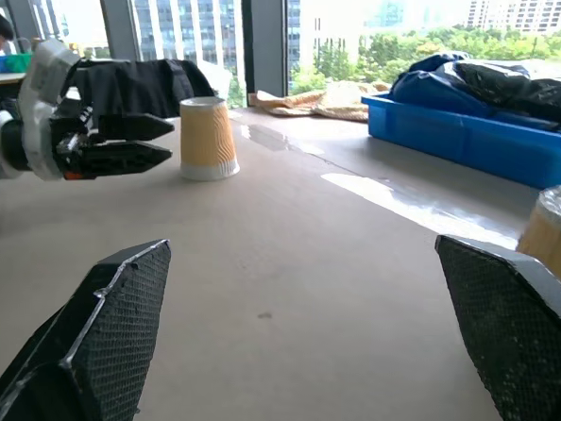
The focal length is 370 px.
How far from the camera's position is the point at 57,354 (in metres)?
0.055

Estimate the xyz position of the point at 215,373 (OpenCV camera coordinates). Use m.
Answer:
(-0.033, 0.083, 0.187)

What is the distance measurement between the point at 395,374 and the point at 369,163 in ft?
1.031

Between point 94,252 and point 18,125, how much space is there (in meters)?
0.134

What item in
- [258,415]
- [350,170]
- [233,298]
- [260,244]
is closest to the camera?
[258,415]

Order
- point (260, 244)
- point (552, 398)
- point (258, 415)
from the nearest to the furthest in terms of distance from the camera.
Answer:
point (552, 398), point (258, 415), point (260, 244)

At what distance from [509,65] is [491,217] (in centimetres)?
23.4

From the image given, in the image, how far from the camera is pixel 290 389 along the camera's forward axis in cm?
18.0

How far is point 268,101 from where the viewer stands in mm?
738

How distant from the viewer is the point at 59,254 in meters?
0.286

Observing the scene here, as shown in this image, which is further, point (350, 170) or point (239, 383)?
point (350, 170)

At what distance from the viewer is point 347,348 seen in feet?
0.664

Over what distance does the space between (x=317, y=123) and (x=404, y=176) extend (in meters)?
0.273

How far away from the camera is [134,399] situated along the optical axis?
0.242ft

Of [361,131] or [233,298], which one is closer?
[233,298]

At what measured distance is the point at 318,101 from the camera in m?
0.723

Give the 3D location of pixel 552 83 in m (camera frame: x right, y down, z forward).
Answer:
(0.292, -0.136, 0.405)

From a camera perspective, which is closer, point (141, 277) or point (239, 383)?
point (141, 277)

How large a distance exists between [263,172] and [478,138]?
9.64 inches

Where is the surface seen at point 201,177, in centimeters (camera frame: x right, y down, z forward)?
(-9.0, -3.7, 42.1)

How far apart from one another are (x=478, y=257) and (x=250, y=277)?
0.190 m

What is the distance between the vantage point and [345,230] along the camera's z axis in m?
0.314

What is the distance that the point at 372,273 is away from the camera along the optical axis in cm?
26.1
